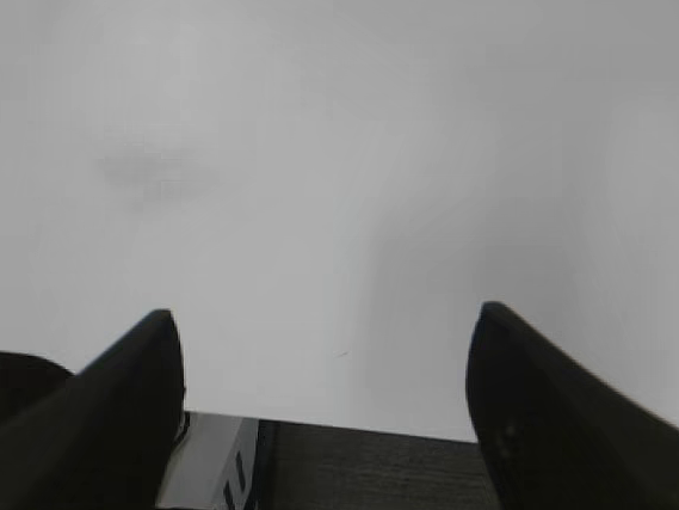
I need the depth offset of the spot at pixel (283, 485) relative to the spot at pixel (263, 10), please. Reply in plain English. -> 74.4 cm.
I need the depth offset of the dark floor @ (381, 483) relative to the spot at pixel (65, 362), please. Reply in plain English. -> 69.3 cm.
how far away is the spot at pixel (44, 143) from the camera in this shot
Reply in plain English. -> Around 30.2 cm.
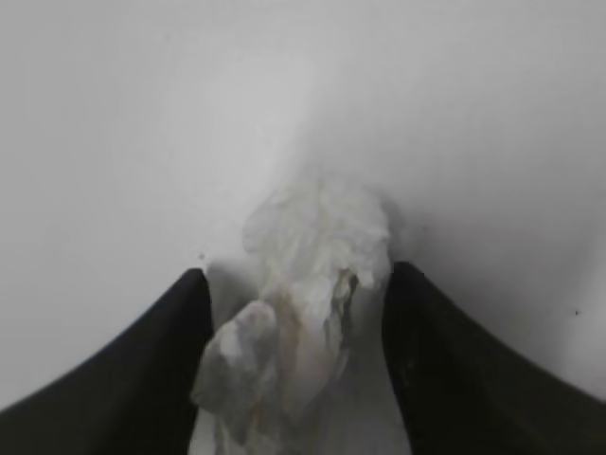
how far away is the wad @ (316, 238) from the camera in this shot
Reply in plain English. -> Around 10.9 cm.
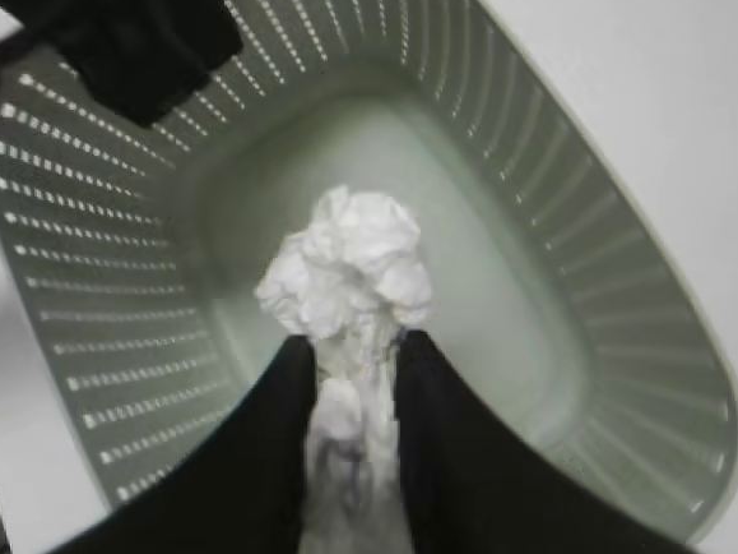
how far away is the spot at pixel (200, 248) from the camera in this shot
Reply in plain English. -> Around 31.2 cm.
